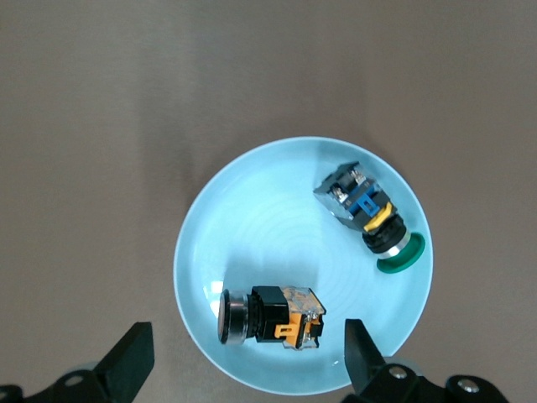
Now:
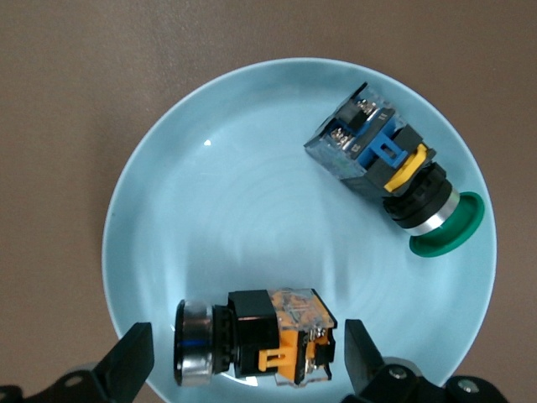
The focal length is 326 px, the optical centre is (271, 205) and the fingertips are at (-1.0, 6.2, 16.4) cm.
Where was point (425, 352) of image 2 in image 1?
[381, 335]
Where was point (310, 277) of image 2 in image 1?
[308, 280]
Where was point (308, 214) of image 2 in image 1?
[311, 237]
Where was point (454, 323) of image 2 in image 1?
[401, 318]
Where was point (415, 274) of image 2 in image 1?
[379, 284]
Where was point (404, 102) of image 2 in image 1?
[381, 170]
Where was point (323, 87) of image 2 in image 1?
[328, 153]
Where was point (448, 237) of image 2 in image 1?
[401, 261]
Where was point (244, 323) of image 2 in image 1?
[267, 307]
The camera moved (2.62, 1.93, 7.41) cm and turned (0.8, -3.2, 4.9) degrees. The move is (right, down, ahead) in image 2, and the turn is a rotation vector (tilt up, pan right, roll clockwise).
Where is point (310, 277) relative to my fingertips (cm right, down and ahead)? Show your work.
Match in image 1: (308, 280)
Lens distortion: small
Corrected for the turn = (308, 280) rotated by (-0.8, 3.2, -4.9) degrees = (333, 281)
Disparity in x = 333 - 310 = 23 px
Pixels from centre = 333 - 271 = 62 px
Depth = (focal length * move right - pixels from centre * move ahead) / disparity = (326 * 2.62 - 62 * 7.41) / 23 = (854.12 - 459.42) / 23 = 394.7 / 23 = 17.2 cm
Right of the camera = (x - centre x) * depth / focal length = (310 - 271) * 17.2 / 326 = 2.1 cm
Down from the camera = (y - centre y) * depth / focal length = (277 - 205) * 17.2 / 326 = 3.8 cm
Offset = (right, down, depth) - fingertips = (2.1, 3.8, 17.2) - (-1.0, 6.2, 16.4) = (3.1, -2.4, 0.8) cm
Between the fingers? no
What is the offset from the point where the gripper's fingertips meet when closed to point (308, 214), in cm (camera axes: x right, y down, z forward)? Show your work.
Match in image 1: (311, 237)
Lens distortion: small
Corrected for the turn = (311, 237) rotated by (-0.8, 3.2, -4.9) degrees = (332, 238)
Disparity in x = 332 - 308 = 24 px
Pixels from centre = 332 - 271 = 61 px
Depth = (focal length * move right - pixels from centre * move ahead) / disparity = (326 * 2.62 - 61 * 7.41) / 24 = (854.12 - 452.01) / 24 = 402.11 / 24 = 16.8 cm
Right of the camera = (x - centre x) * depth / focal length = (308 - 271) * 16.8 / 326 = 1.9 cm
Down from the camera = (y - centre y) * depth / focal length = (214 - 205) * 16.8 / 326 = 0.5 cm
Offset = (right, down, depth) - fingertips = (1.9, 0.5, 16.8) - (-1.0, 6.2, 16.4) = (2.9, -5.7, 0.4) cm
Between the fingers? no
